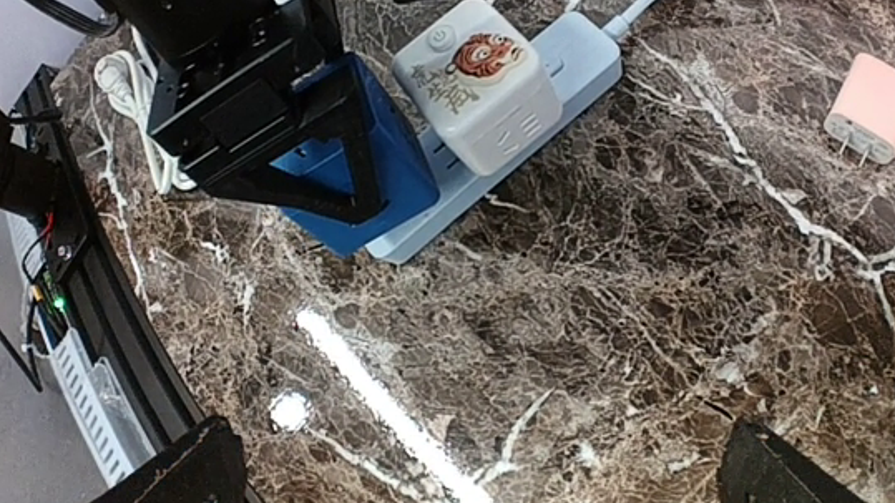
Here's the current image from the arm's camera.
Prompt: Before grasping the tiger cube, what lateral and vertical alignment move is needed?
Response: 0.004 meters to the left; 0.018 meters up

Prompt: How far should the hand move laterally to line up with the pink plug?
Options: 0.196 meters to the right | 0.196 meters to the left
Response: 0.196 meters to the right

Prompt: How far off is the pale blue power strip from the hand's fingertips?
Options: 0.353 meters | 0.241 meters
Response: 0.241 meters

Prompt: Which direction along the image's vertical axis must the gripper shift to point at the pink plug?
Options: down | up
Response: up

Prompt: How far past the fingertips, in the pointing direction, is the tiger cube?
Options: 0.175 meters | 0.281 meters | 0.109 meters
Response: 0.175 meters

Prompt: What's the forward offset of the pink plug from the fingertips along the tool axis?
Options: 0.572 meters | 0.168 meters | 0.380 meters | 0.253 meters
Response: 0.168 meters

